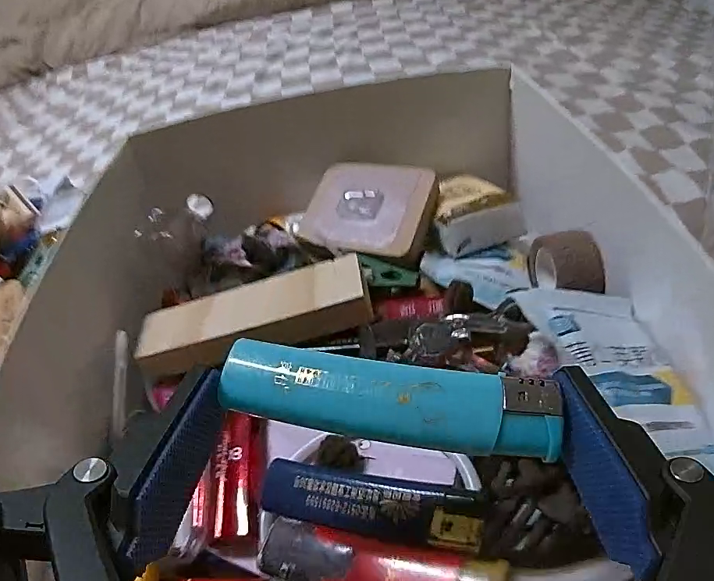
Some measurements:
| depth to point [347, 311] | 216 mm |
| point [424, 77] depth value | 278 mm |
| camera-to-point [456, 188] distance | 290 mm |
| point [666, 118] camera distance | 408 mm |
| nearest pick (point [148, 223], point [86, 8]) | Point [148, 223] |
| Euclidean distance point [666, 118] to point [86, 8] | 1127 mm |
